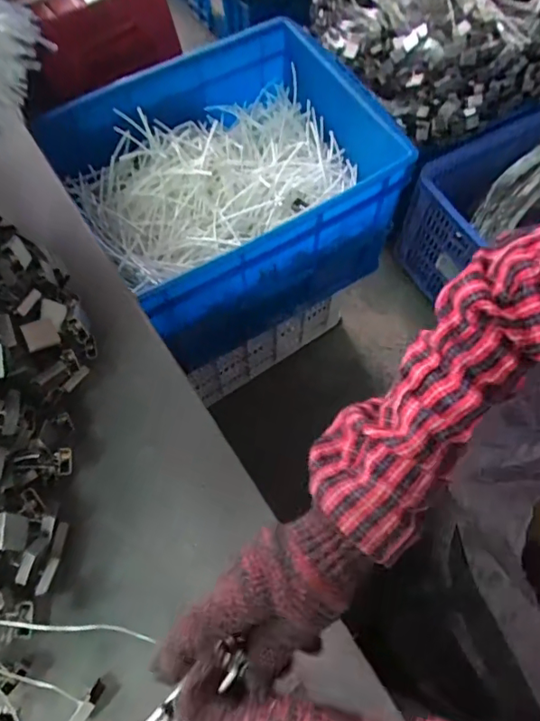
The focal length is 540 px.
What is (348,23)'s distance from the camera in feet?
4.267

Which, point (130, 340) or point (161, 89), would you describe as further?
point (161, 89)

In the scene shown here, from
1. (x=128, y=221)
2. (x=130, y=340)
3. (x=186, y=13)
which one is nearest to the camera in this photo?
(x=130, y=340)

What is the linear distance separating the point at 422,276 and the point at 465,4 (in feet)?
2.356

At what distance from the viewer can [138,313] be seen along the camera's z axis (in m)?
0.624

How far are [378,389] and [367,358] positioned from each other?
9.1 centimetres

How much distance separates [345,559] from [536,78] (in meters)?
1.677

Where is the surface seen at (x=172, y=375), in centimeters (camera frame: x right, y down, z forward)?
(-10.9, 1.7, 59.6)

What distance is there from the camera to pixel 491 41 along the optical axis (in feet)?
4.388

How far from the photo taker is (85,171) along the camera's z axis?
1.032 m

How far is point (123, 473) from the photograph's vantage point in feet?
1.852

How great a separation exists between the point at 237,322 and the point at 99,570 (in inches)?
24.83

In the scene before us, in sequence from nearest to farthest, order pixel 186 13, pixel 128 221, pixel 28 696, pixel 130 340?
pixel 28 696 → pixel 130 340 → pixel 128 221 → pixel 186 13

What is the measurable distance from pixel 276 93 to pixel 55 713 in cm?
110.5

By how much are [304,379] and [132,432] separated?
87.6 centimetres

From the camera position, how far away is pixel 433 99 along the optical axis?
4.272ft

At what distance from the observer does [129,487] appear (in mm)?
562

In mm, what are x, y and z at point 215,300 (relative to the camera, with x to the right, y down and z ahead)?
(-95, -104, 935)

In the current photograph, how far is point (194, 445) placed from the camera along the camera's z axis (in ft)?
1.877

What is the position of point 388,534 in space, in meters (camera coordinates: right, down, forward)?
(0.078, 0.114, 0.352)

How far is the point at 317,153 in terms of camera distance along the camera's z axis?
106.0cm

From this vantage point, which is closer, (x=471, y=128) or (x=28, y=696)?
(x=28, y=696)
